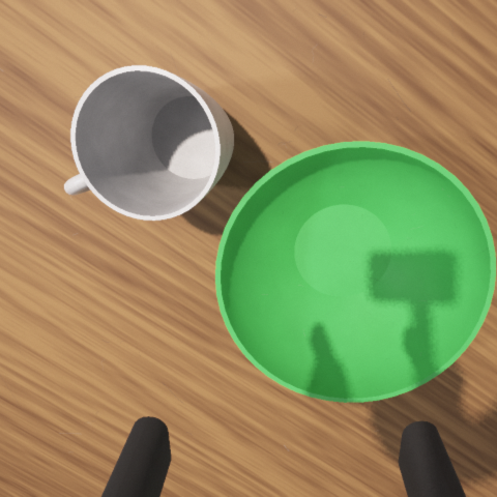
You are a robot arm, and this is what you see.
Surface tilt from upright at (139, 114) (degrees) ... 6°
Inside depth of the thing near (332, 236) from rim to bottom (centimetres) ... 7.7 cm
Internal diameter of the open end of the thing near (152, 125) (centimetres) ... 8.4 cm
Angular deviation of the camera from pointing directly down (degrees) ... 18°
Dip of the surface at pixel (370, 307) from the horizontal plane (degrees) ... 39°
